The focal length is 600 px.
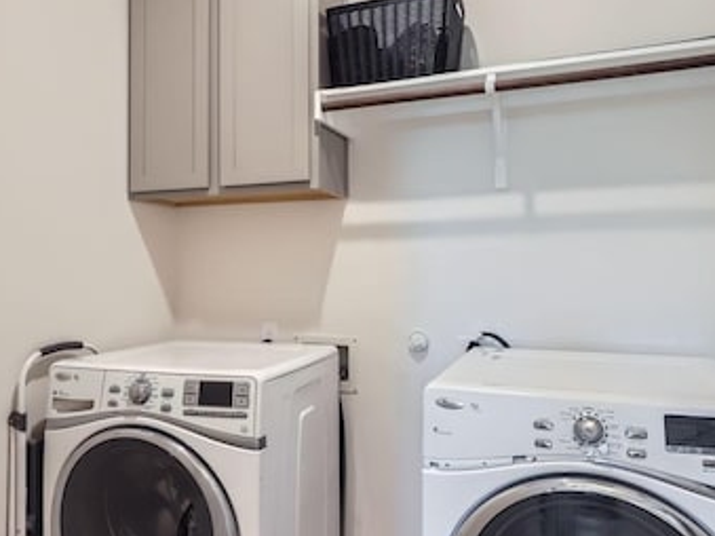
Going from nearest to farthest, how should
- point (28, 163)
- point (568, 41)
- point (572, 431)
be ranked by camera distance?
point (572, 431) < point (28, 163) < point (568, 41)

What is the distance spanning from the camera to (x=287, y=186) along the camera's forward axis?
78.3 inches

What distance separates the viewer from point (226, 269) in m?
2.38

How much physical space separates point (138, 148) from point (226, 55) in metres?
0.47

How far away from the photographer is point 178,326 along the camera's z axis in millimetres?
2429

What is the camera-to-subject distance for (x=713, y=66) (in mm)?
1683

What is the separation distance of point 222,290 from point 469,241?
98cm

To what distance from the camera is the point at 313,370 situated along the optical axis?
71.9 inches

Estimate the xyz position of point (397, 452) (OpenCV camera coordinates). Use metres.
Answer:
(0.13, 0.65, 2.14)

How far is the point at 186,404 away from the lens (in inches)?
58.3

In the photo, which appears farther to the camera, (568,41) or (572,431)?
(568,41)

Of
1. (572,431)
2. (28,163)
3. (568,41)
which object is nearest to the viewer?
(572,431)

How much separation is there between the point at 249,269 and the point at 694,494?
1.61 meters

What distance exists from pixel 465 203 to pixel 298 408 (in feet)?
2.96

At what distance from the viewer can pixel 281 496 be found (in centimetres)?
158

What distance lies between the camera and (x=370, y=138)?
7.20 feet

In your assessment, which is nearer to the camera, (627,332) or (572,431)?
(572,431)

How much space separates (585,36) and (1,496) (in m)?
2.23

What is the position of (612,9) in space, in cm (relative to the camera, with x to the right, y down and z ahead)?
(78, -81, 197)

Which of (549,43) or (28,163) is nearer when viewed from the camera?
(28,163)

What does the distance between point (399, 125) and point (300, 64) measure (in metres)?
0.42

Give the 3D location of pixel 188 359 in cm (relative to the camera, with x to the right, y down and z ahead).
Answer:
(-51, 27, 174)

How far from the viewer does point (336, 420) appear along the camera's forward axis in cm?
206
